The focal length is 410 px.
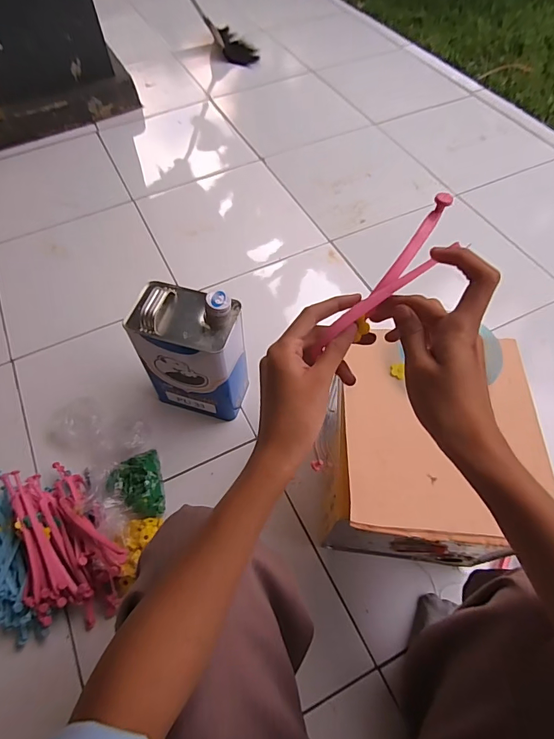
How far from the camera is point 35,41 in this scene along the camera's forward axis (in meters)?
1.115

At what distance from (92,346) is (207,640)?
2.409ft

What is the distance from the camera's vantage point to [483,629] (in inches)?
12.81

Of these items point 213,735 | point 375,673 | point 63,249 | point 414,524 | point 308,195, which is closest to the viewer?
point 213,735

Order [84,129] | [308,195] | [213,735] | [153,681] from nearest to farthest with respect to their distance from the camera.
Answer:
[153,681]
[213,735]
[308,195]
[84,129]

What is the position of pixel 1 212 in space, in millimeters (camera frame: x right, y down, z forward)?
(-747, -419, 1067)

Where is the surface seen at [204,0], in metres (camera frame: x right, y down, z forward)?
(-0.330, -1.615, 1.828)

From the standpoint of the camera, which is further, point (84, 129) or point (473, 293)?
point (84, 129)

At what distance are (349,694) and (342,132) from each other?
1.407 m

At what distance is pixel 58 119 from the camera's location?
1238 millimetres

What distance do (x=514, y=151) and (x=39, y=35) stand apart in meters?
1.373

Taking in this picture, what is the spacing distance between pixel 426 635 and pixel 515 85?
2.127 m

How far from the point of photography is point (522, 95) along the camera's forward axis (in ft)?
5.710

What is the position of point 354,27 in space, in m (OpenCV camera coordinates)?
(0.304, -1.382, 1.721)

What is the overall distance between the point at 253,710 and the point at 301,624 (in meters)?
0.095

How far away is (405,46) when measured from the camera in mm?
1580

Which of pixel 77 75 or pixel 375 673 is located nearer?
pixel 375 673

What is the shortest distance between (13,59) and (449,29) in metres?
1.885

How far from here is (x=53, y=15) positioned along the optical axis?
3.619ft

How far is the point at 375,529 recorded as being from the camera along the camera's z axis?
1.485 ft

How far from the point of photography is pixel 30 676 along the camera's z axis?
0.551 m

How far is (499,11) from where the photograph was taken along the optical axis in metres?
2.047

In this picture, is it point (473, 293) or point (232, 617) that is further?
point (232, 617)
